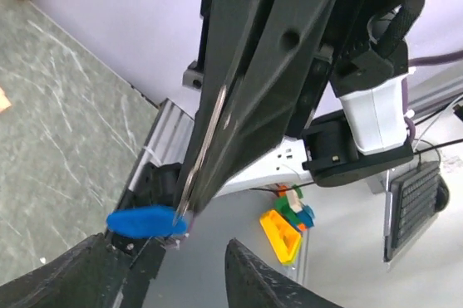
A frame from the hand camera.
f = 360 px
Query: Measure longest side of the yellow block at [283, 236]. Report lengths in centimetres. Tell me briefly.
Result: The span of the yellow block at [283, 236] along its longest direction is 14 cm.
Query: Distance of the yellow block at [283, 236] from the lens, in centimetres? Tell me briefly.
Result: From the viewpoint of this photo, the yellow block at [283, 236] is 94 cm away.
